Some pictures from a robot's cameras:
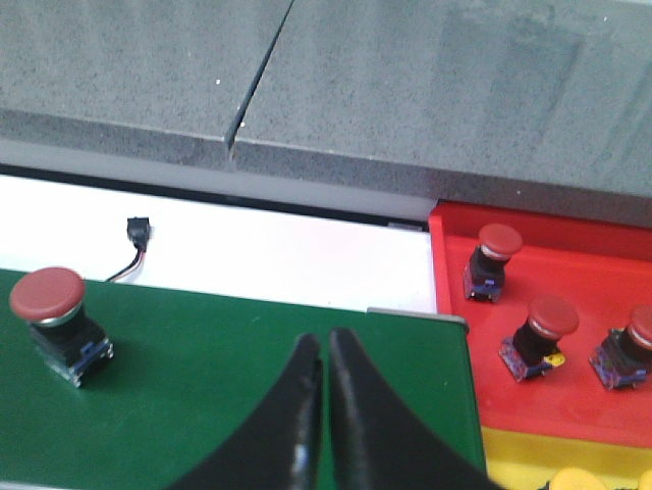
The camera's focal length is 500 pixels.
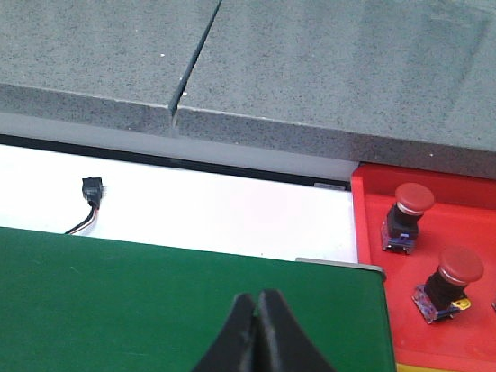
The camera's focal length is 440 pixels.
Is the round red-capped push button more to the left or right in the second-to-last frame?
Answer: Left.
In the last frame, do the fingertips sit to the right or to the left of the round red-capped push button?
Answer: Left.
